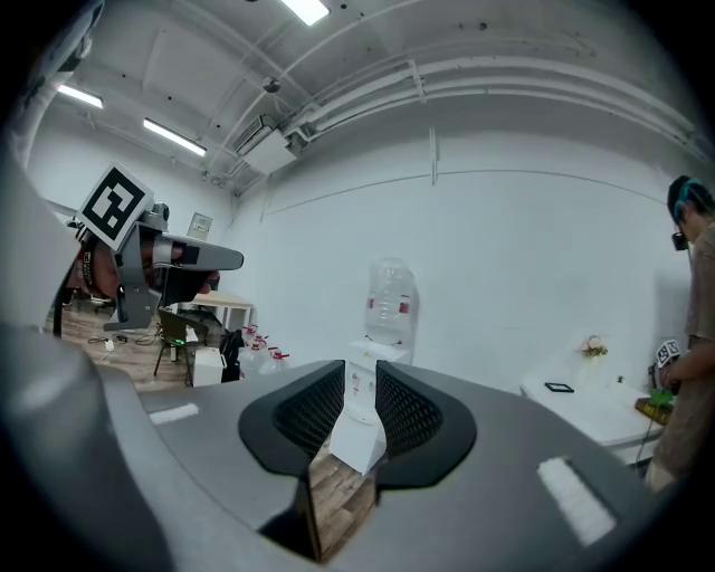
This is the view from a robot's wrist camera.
How far is the spot at pixel (364, 213) from me, looking through this camera?
=> Close to 135 cm.
please estimate depth for the dispenser at (360, 418)
=> It's 75 cm away.
Which is farther out, the spot at pixel (322, 170) or the spot at pixel (402, 135)?
=> The farther one is the spot at pixel (322, 170).
which of the spot at pixel (401, 190) and the spot at pixel (289, 216) does the camera see from farther away
=> I think the spot at pixel (289, 216).
